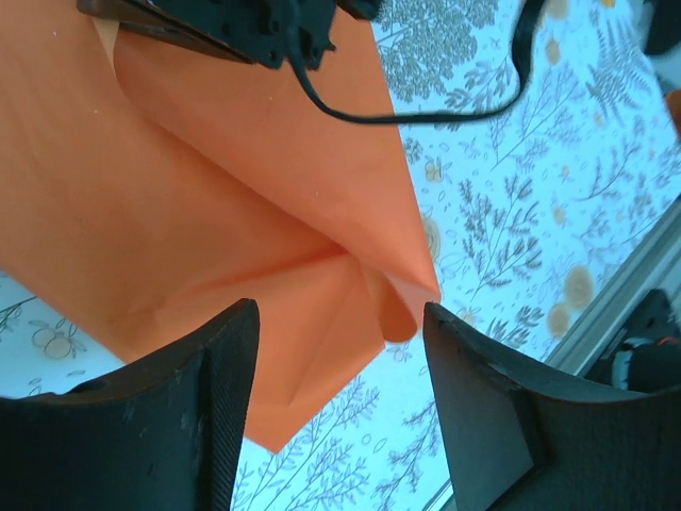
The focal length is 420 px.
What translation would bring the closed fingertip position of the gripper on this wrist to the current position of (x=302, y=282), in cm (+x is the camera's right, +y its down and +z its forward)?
(-2.0, -0.4, 8.2)

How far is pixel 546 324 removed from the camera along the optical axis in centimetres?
34.2

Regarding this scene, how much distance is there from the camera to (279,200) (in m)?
0.226

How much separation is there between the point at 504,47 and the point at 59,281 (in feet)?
1.165

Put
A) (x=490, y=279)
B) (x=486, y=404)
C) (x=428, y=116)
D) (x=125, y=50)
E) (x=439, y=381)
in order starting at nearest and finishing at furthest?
(x=486, y=404) → (x=439, y=381) → (x=125, y=50) → (x=428, y=116) → (x=490, y=279)

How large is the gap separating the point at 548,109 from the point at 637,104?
150mm

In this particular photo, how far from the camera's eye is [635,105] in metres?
0.428

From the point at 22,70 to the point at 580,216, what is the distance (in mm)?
409

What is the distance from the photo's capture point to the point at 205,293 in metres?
0.208

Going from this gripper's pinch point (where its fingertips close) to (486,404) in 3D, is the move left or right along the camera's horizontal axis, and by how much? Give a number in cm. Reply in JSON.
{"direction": "right", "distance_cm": 2.9}

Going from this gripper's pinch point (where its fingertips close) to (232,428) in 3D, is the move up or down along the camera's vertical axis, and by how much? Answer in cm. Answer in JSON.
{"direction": "down", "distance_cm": 2.9}

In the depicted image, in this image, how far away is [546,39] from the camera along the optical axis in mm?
365

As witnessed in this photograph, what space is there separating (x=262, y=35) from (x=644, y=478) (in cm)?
14.5

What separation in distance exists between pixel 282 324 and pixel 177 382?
0.147 meters

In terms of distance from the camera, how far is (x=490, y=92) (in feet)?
1.074

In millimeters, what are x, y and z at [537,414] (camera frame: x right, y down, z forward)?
(29, 23, 60)

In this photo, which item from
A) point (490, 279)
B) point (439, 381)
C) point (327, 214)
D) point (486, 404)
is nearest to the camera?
point (486, 404)

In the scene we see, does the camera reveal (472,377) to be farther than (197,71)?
No

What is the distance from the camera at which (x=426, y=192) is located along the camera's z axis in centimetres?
29.1

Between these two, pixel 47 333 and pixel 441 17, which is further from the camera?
pixel 441 17

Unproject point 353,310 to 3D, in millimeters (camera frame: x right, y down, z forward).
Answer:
(10, 32, 249)

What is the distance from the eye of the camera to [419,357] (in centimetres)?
28.1

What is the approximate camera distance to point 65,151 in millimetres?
192

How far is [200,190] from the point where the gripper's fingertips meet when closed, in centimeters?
10.5

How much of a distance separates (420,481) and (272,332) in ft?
0.494

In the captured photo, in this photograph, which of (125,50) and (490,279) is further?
(490,279)

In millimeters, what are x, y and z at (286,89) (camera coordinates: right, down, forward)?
(-26, -88, 220)
